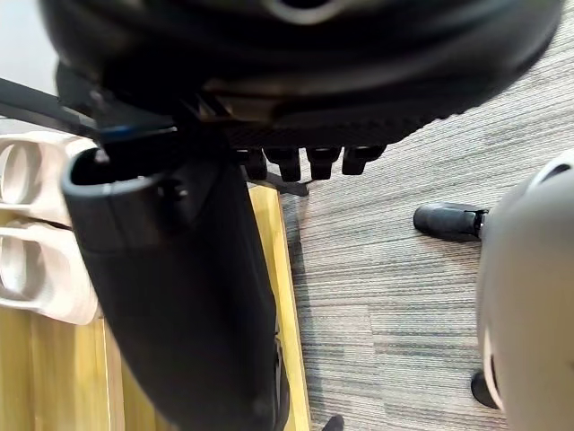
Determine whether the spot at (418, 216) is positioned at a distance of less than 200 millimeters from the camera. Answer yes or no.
no
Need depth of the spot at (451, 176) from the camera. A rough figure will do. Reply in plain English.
It's 511 millimeters away.
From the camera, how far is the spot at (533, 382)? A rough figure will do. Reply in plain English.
The spot at (533, 382) sits about 117 millimeters away.
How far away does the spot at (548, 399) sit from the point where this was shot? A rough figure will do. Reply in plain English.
Estimated at 109 millimeters.
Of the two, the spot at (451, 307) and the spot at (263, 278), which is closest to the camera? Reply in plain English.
Closer: the spot at (263, 278)
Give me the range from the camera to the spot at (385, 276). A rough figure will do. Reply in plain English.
562 millimeters from the camera.
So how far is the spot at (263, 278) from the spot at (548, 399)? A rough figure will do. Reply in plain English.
137 millimeters or so.
